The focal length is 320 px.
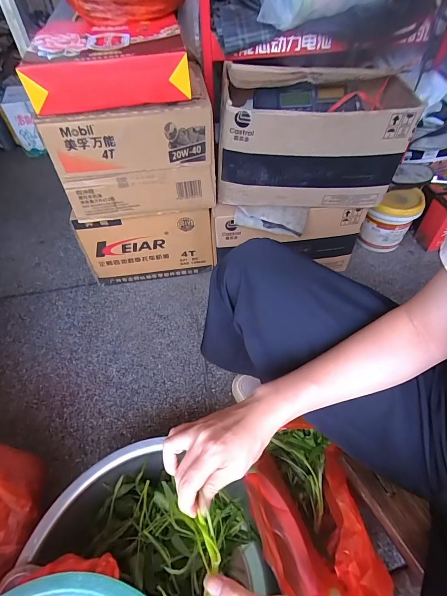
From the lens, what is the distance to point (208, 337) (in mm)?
565

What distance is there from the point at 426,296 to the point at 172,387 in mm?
589

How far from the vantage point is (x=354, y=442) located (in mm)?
443

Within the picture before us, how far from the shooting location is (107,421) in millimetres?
730

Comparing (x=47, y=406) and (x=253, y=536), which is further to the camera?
(x=47, y=406)

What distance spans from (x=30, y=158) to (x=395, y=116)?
155.8 centimetres

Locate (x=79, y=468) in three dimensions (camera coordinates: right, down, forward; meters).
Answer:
(-0.296, 0.350, 0.668)

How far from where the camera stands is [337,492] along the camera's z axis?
48.8 centimetres

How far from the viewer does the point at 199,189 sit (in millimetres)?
779

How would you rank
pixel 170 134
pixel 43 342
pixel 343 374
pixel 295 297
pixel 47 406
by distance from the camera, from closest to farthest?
pixel 343 374 → pixel 295 297 → pixel 170 134 → pixel 47 406 → pixel 43 342

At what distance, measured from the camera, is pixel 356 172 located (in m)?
0.71

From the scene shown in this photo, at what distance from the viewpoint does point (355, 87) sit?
720 millimetres

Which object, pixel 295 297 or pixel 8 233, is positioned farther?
pixel 8 233

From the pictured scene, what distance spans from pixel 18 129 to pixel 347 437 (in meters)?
1.75

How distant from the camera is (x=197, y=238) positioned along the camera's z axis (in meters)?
0.93

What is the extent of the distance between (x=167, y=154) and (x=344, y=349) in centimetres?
56.3

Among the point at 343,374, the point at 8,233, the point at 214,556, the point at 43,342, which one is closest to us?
the point at 214,556

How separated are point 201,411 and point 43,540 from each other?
353 millimetres

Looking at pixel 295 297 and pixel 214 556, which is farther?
pixel 295 297

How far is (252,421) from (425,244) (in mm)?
988

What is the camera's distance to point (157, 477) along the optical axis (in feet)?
1.96

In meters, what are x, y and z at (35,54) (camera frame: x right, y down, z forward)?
(-0.339, -0.439, 0.585)

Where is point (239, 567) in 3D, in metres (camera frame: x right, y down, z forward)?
(0.028, 0.462, 0.556)
